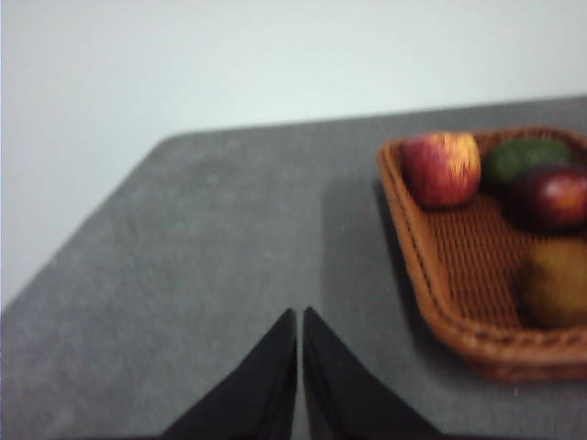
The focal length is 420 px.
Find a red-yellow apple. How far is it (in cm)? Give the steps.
Pixel: (443, 169)
Edge pixels: (438, 132), (444, 207)
Size in the image = sqrt((444 - 438)^2 + (207 - 132)^2) = 75 px
Actual size: about 7.1 cm
Depth = focal length * actual size / size in the image = 420 * 7.1 / 75 = 39.8 cm
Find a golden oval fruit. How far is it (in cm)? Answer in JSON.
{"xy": [555, 280], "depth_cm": 25.4}
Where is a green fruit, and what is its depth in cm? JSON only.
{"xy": [522, 157], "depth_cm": 38.2}
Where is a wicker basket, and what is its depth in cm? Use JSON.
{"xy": [431, 265], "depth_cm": 26.1}
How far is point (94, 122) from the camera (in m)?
0.73
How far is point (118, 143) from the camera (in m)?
0.75
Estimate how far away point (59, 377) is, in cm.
29.3
